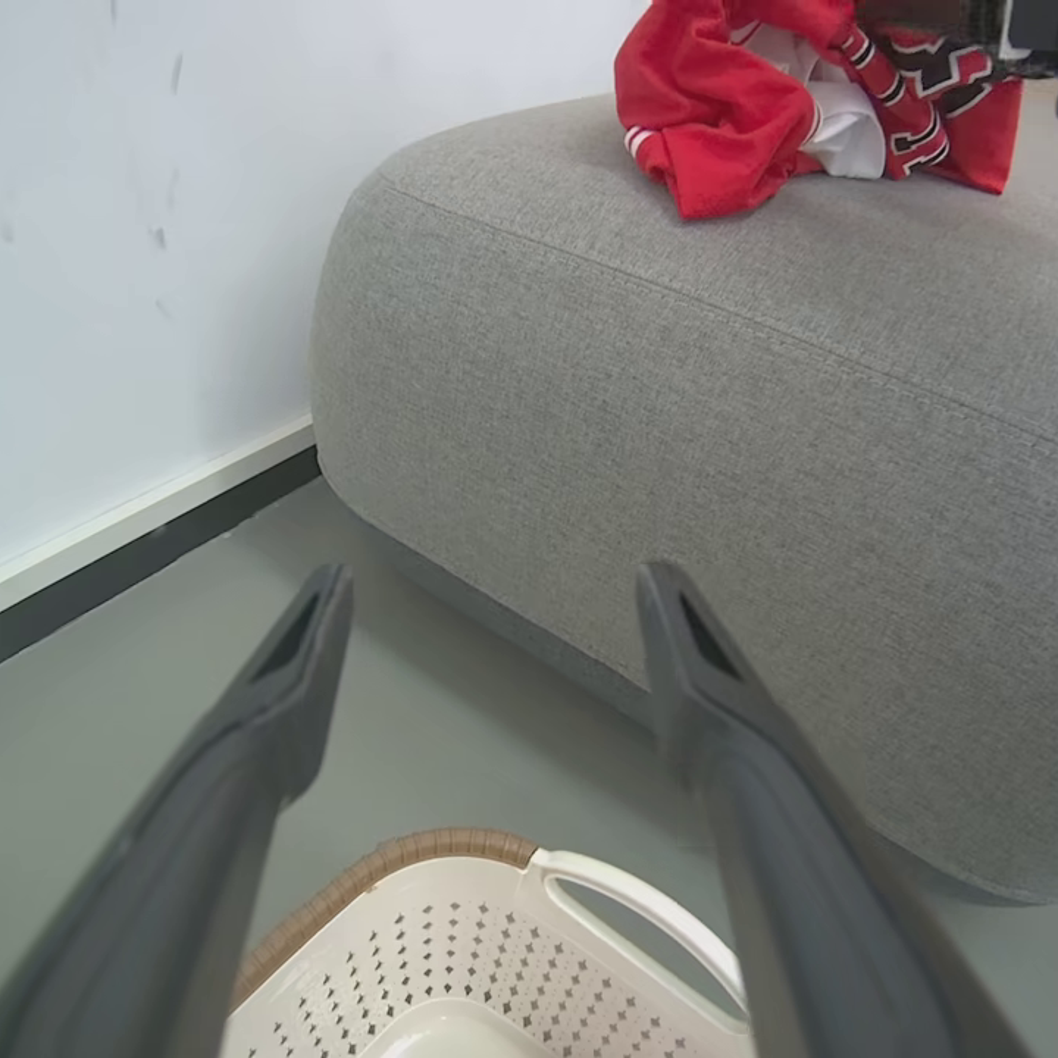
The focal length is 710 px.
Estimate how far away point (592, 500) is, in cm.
36.4
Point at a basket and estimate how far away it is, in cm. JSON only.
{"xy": [447, 957], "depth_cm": 33.8}
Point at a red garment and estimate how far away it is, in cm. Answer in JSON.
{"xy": [720, 119], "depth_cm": 33.4}
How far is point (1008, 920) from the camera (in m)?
0.44
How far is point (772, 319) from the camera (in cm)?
30.8
